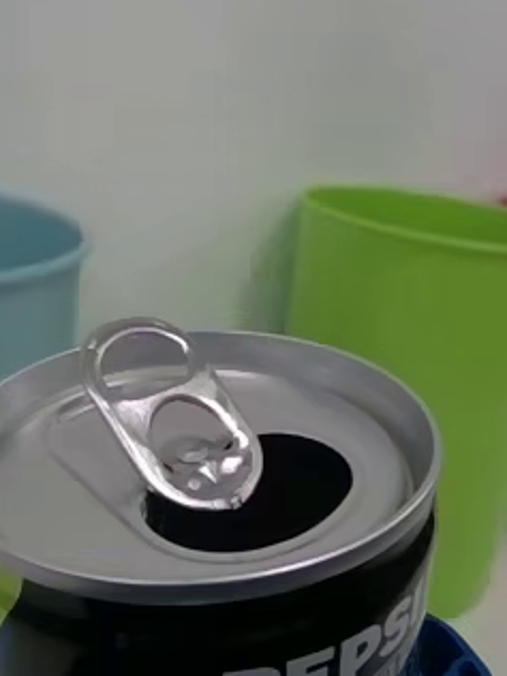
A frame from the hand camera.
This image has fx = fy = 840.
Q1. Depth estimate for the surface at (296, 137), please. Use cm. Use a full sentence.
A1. The picture puts the surface at (296, 137) at a depth of 49.4 centimeters.

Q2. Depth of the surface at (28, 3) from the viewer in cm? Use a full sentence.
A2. The estimated depth of the surface at (28, 3) from the camera is 38.5 centimeters.

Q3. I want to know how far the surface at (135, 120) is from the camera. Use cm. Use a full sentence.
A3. The distance between the lens and the surface at (135, 120) is 43.4 centimeters.

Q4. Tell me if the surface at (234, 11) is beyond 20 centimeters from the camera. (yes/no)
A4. yes

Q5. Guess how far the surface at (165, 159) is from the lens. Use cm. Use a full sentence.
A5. Relative to the camera, the surface at (165, 159) sits at a depth of 45.1 centimeters.

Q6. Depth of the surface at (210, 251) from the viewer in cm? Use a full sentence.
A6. The surface at (210, 251) lies at roughly 48.7 centimeters from the camera.

